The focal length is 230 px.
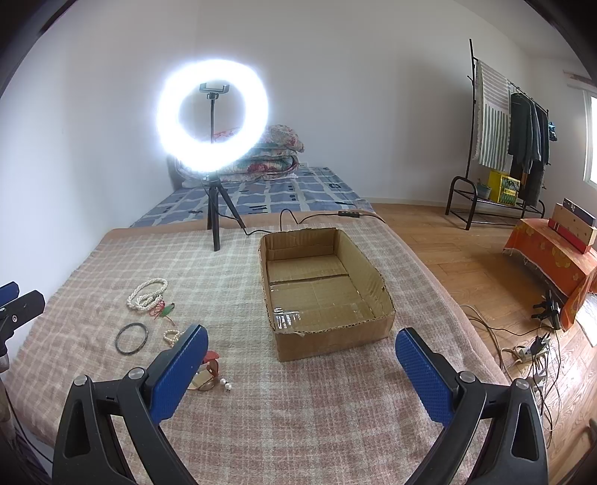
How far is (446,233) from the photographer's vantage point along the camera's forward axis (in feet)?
4.582

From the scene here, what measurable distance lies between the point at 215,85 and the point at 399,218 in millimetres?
1545

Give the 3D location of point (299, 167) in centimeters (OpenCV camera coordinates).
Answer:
(-0.4, -69.6, 164.9)

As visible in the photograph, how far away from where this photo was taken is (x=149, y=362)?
263 mm

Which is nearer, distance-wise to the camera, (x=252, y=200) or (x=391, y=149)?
(x=252, y=200)

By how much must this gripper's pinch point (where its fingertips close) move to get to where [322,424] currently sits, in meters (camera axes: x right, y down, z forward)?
(0.024, 0.148, 0.079)

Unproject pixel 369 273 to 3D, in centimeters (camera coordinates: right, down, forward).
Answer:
(11.5, 2.3, 36.9)

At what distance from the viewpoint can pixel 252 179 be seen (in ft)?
4.091

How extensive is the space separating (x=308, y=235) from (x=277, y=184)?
0.794 metres

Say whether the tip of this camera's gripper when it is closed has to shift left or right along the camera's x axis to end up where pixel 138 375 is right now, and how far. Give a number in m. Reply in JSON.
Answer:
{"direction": "left", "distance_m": 0.058}

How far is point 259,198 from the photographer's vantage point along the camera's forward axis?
96.1cm

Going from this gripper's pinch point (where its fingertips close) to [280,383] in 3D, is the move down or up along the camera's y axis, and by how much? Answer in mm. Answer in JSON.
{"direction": "down", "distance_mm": 117}

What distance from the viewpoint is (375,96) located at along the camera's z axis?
1.387 metres

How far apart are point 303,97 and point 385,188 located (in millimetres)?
1020

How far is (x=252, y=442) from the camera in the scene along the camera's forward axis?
188 mm

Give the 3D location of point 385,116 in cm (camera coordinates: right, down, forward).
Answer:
(67.7, -113.4, 147.8)

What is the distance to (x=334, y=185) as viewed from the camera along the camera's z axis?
1177 mm

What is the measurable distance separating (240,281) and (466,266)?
1214 mm

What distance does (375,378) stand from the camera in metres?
0.254

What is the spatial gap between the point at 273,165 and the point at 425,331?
1.175 meters

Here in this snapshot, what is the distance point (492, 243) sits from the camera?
1.295m

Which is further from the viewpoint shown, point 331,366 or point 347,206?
point 347,206

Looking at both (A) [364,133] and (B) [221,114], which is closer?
(B) [221,114]

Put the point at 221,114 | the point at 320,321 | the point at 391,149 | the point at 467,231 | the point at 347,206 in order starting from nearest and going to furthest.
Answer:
the point at 320,321, the point at 347,206, the point at 221,114, the point at 467,231, the point at 391,149

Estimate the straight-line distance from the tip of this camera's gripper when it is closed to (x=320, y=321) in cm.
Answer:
21.7

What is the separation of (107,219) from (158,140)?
58.2 centimetres

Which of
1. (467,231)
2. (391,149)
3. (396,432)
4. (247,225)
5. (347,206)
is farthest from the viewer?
(391,149)
